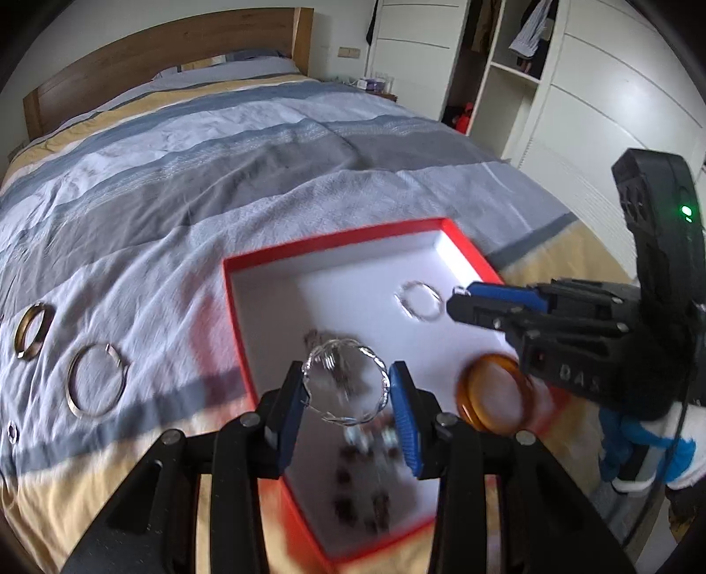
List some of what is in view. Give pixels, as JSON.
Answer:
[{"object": "twisted silver bangle", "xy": [346, 383]}]

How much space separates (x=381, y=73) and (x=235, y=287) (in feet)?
6.496

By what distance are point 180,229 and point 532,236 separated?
0.444 m

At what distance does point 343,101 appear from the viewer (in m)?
0.641

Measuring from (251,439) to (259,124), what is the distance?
58.0 cm

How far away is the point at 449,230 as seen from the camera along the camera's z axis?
24.4cm

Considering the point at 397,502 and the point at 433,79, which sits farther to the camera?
the point at 433,79

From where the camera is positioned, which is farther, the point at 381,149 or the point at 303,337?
the point at 381,149

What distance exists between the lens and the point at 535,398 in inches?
7.03

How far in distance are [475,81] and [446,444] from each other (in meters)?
1.834

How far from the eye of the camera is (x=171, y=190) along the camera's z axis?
0.289 metres

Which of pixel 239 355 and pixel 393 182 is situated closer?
pixel 239 355

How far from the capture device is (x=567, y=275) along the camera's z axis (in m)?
0.278

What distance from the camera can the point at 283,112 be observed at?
1.680 feet

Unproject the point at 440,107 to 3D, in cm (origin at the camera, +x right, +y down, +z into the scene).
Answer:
(51.1, -106.5, 119.2)

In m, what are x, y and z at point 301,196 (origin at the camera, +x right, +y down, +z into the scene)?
(-0.052, -0.110, 0.279)

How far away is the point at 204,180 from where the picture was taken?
0.305 metres

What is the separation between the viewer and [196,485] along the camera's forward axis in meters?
0.054
